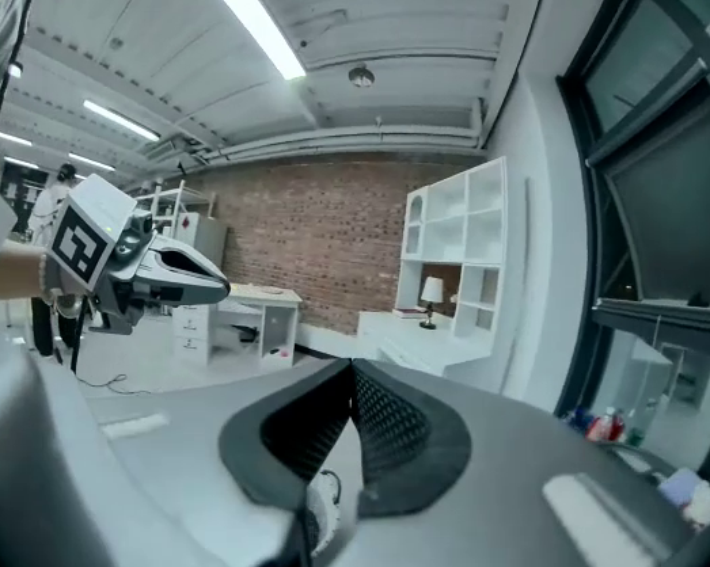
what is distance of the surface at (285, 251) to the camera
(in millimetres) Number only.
2481
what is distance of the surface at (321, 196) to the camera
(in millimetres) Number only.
2312
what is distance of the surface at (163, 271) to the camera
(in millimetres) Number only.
163
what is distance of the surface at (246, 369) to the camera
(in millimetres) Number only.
1764
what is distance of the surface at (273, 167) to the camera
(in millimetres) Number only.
2494
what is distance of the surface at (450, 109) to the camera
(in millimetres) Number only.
1562
